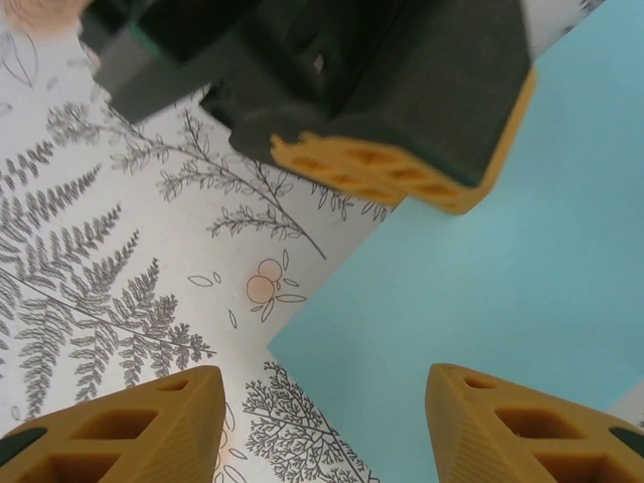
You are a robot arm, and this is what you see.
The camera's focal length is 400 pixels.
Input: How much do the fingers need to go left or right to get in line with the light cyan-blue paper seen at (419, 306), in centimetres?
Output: right 2.9
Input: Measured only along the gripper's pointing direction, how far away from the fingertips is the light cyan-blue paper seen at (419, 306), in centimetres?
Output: 3.0
